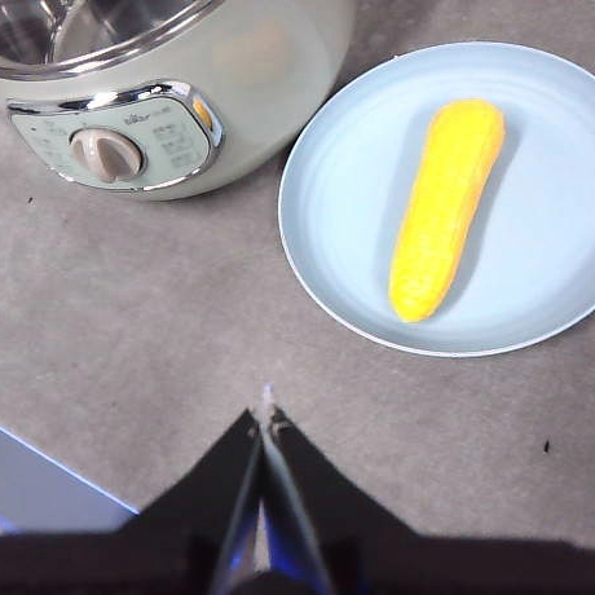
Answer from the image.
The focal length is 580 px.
If a hook dragged the corn horizontally until it reached the nearer side edge of the picture, would it move right or left? Format: JSON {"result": "right"}
Measuring distance in pixels from the image's bottom edge, which of the corn or the lid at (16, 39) is closer? Format: JSON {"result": "the corn"}
Which side of the photo, bottom or top, should a crop start from so that the lid disappears before the corn? Format: JSON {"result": "top"}
Would a rightward swipe starting at the lid, as seen by the camera, head toward the corn? Format: JSON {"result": "yes"}
The lid never gets reached by a sideways scan starting at the image centre if the scan goes which way, right or left? Format: JSON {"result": "right"}
